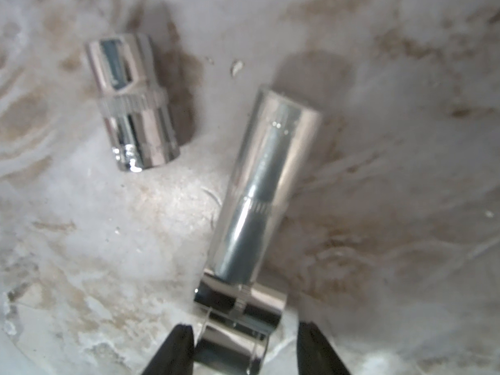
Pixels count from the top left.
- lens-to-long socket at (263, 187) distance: 2.7 in
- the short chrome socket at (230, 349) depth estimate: 3.3 in
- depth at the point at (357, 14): 2.5 in
